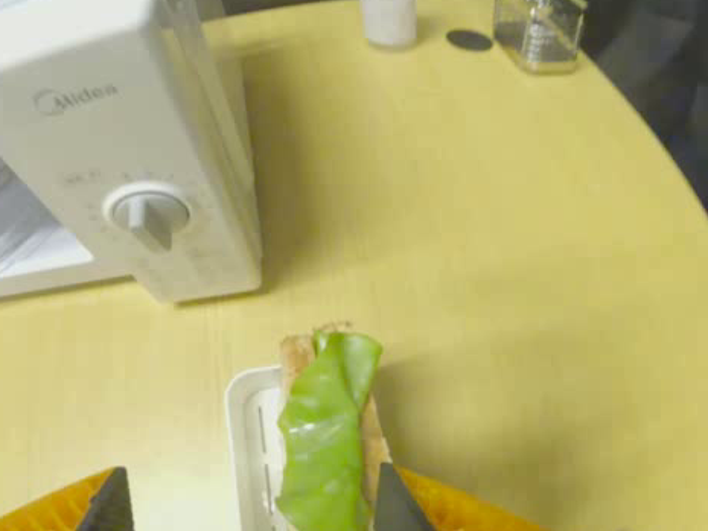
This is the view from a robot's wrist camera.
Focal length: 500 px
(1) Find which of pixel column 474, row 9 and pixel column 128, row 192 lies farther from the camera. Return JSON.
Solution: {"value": "pixel column 474, row 9"}
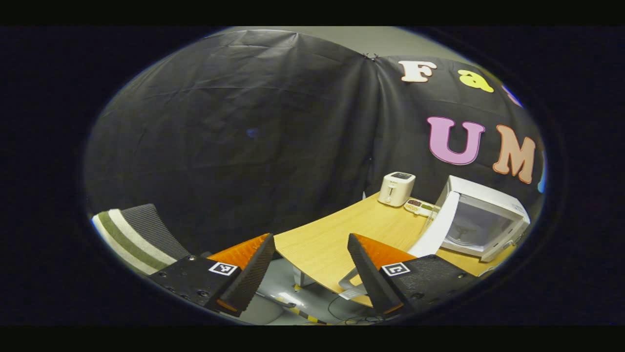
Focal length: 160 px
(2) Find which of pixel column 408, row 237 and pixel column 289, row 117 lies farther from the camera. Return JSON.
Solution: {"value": "pixel column 289, row 117"}
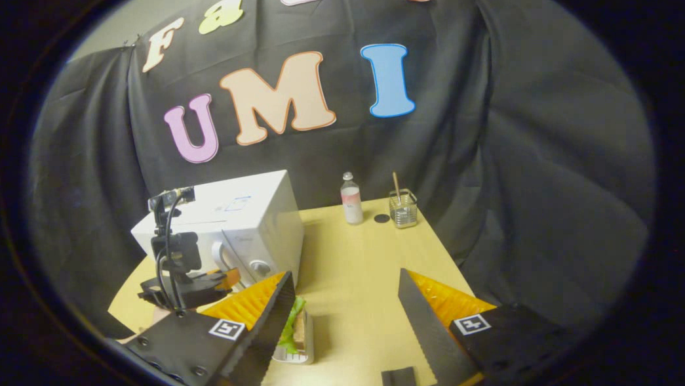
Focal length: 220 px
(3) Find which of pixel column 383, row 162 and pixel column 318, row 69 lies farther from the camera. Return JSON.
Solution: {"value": "pixel column 383, row 162"}
